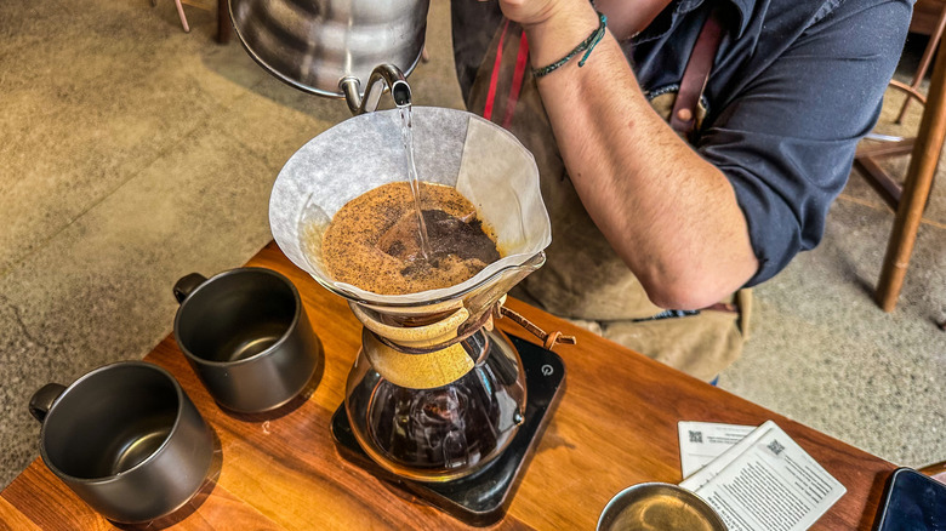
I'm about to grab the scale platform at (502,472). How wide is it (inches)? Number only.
4.8
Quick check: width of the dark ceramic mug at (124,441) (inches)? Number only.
3.7
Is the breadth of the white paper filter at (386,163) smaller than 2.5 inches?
No.
